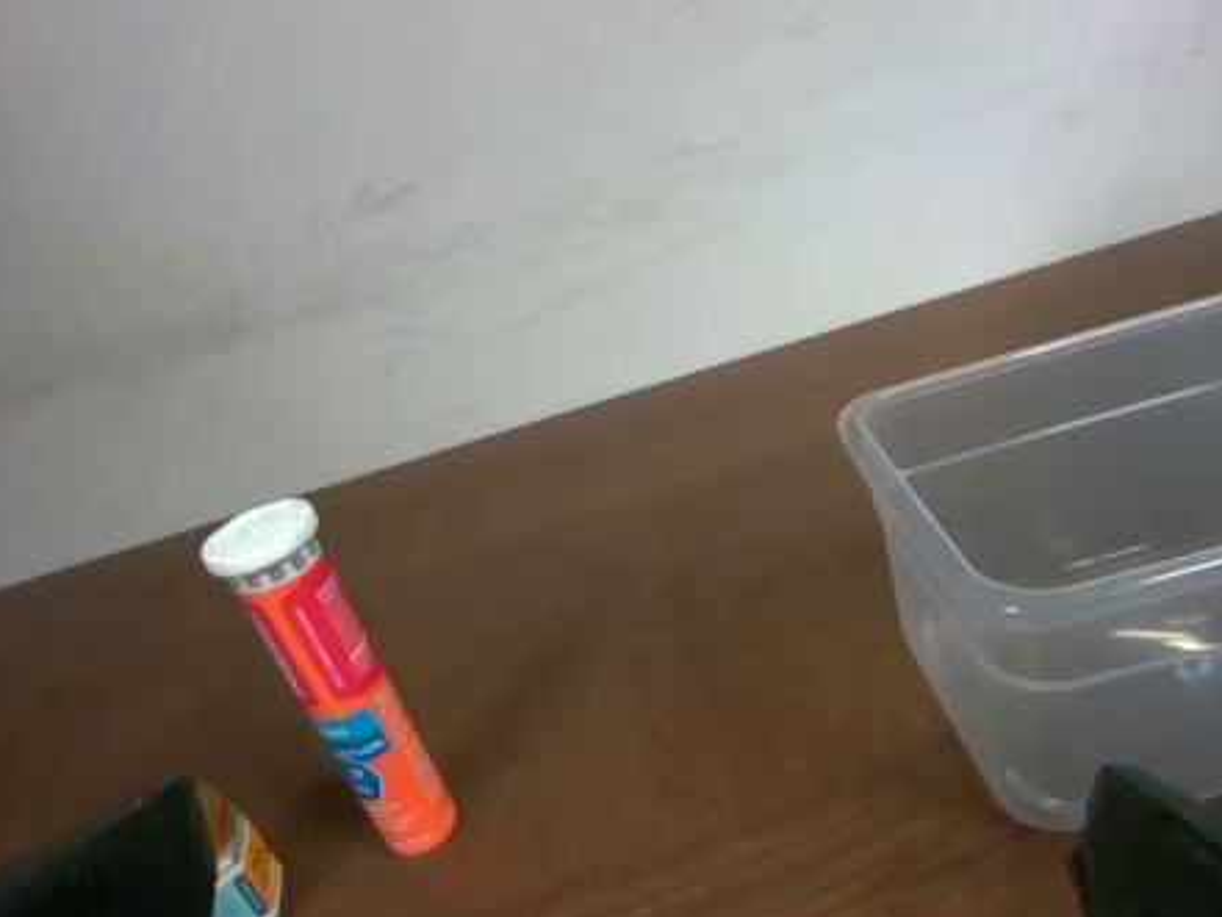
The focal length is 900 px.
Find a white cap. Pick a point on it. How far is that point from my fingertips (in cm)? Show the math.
Where the fingertips would meet: at (644, 820), depth: about 9.5 cm
White cap: at (272, 527), depth: about 26.4 cm
Ahead = object depth - fingertip depth = 26.4 - 9.5 = 16.9 cm
Right of the fingertips: about -11.1 cm
Down from the fingertips: about -2.6 cm
Straight-line distance = sqrt(ahead^2 + right^2 + down^2) = sqrt(16.9^2 + (-11.1)^2 + (-2.6)^2) = 20.4 cm
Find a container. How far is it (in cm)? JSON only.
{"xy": [1209, 494], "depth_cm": 34.8}
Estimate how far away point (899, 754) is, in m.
0.309
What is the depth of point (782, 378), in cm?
59.2
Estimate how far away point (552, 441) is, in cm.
59.9
